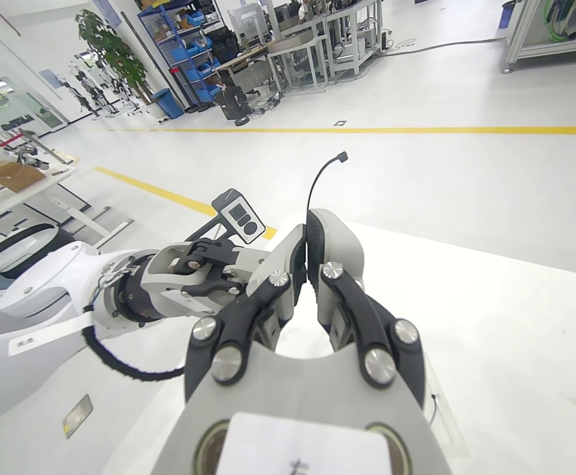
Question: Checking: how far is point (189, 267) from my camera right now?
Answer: It's roughly 148 millimeters from the lens.

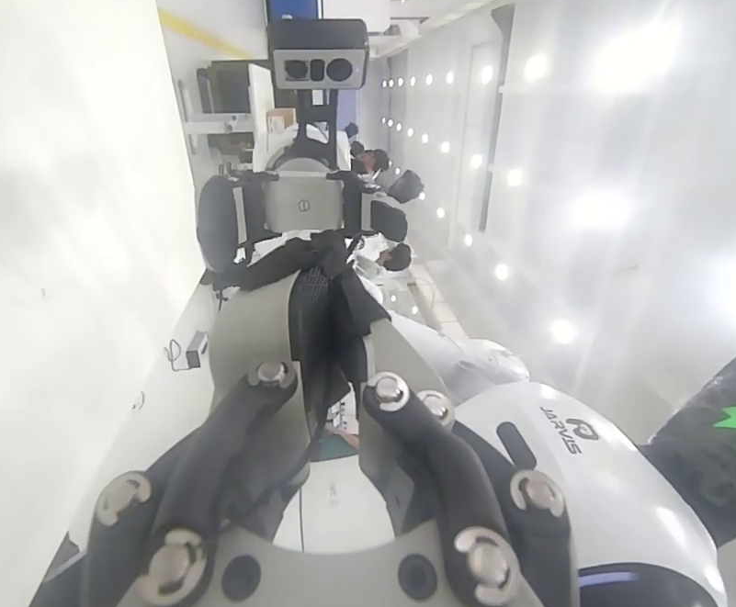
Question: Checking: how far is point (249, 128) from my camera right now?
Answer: It's roughly 2189 millimeters from the lens.

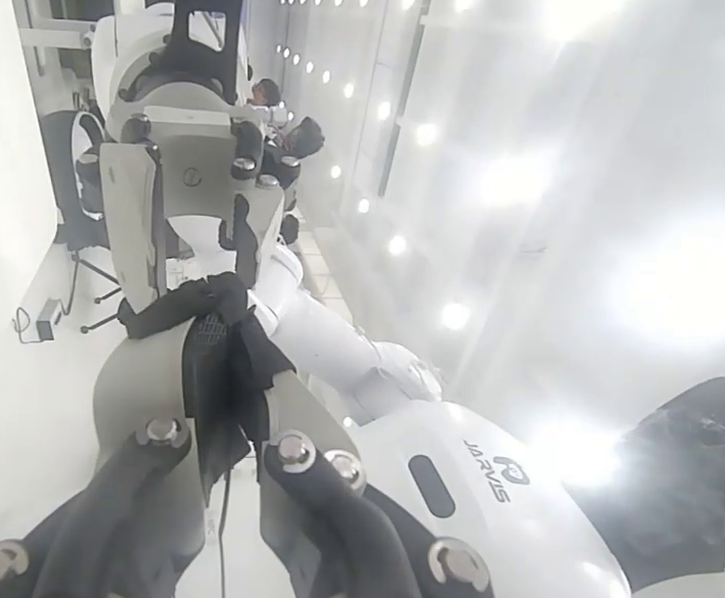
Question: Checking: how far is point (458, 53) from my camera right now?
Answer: It's roughly 5517 millimeters from the lens.

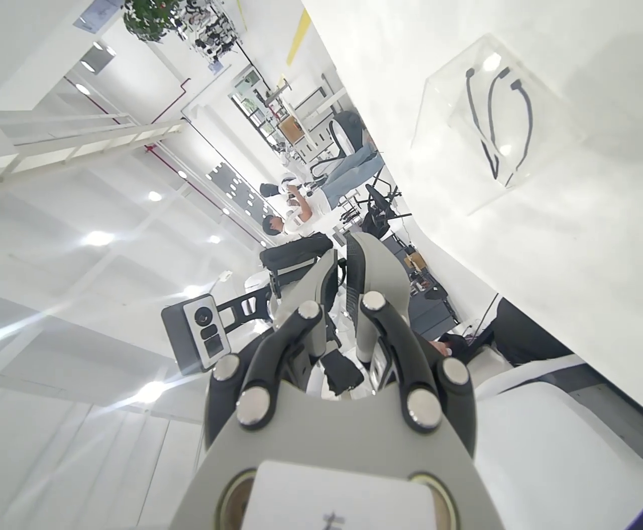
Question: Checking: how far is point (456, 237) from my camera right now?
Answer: It's roughly 392 millimeters from the lens.

